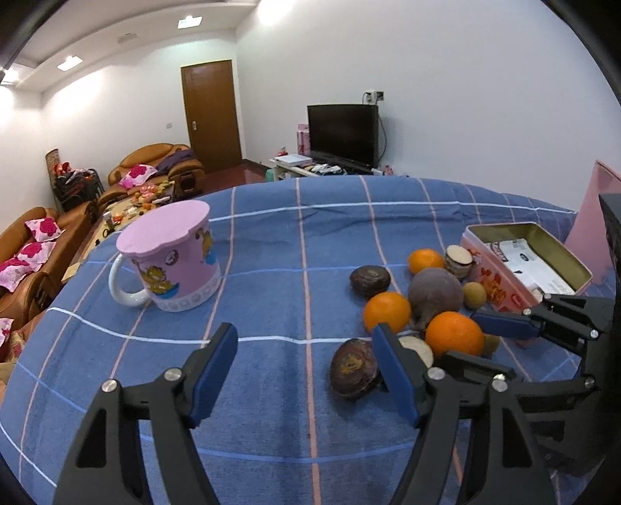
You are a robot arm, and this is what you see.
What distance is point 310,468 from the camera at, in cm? 10.1 cm
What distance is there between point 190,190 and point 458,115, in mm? 2967 mm
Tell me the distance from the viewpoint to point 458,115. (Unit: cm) 88.7 cm
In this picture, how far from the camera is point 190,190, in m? 2.736 m
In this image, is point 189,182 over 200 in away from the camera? no
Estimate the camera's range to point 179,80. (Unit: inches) 101.1 in
